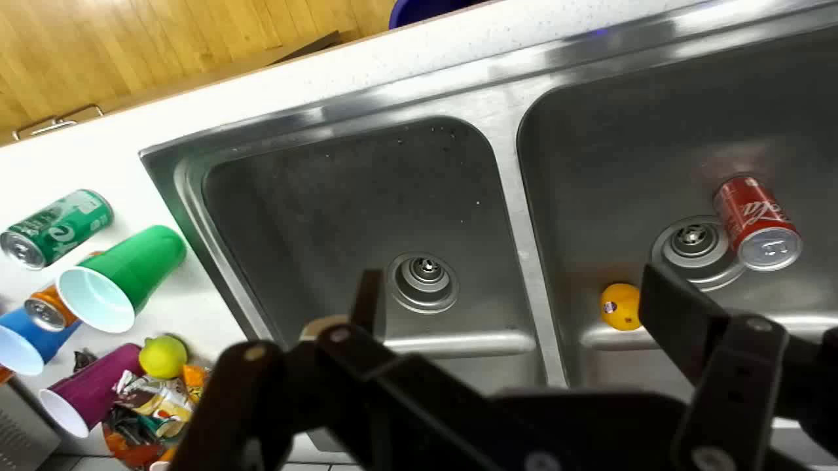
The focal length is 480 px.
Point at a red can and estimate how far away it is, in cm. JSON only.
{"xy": [756, 219], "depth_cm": 47.8}
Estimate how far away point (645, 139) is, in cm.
54.1
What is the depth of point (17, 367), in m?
0.66
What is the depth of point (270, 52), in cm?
133.5
